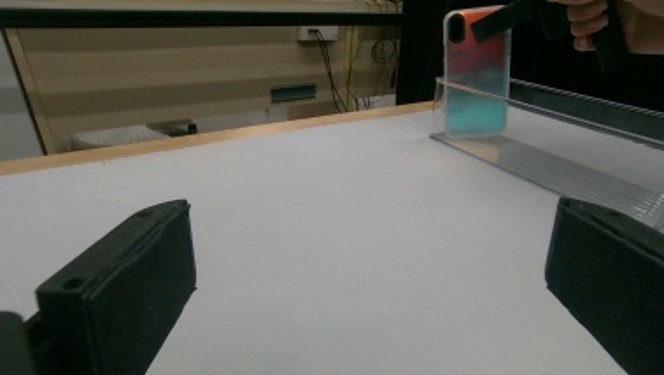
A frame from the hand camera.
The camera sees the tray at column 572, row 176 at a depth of 39.1 cm.
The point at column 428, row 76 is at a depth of 146.0 cm.
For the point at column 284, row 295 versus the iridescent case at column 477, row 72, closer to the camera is the point at column 284, row 295.
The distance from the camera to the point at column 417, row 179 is 37.5 cm.
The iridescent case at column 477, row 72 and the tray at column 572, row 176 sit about 15.3 cm from each other.
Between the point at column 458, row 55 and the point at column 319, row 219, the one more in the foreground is the point at column 319, row 219.
